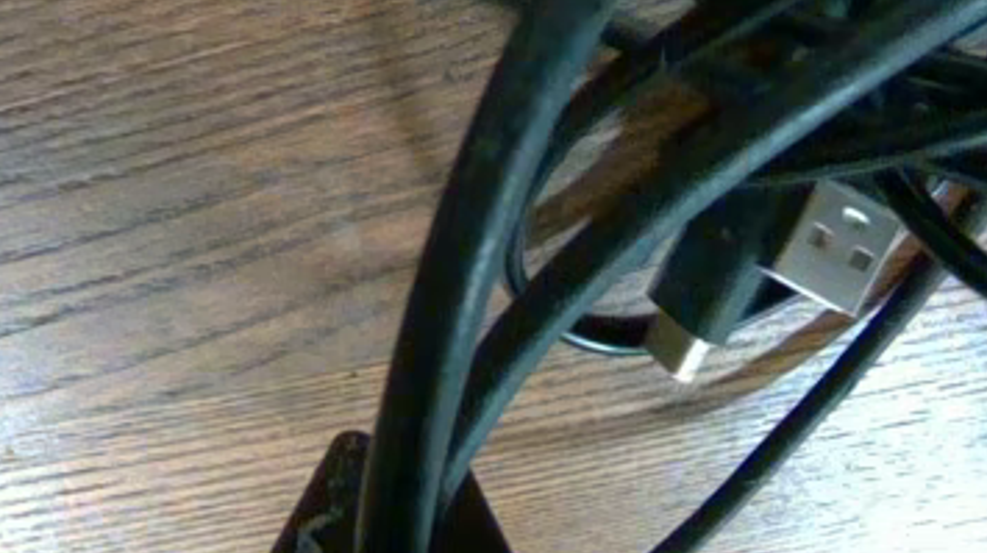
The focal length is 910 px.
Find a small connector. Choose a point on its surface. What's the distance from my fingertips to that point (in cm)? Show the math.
Where the fingertips would meet: at (407, 483), depth ≈ 9.5 cm
Small connector: at (843, 232), depth ≈ 11.3 cm
Forward = object depth − fingertip depth = 11.3 − 9.5 = 1.8 cm
Right of the fingertips ≈ 5.4 cm
Down from the fingertips ≈ -2.5 cm
Straight-line distance = √(forward² + right² + down²) = √(1.8² + 5.4² + (-2.5)²) = 6.2 cm
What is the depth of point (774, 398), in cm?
13.6
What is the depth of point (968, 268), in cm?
11.5
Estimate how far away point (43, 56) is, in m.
0.105
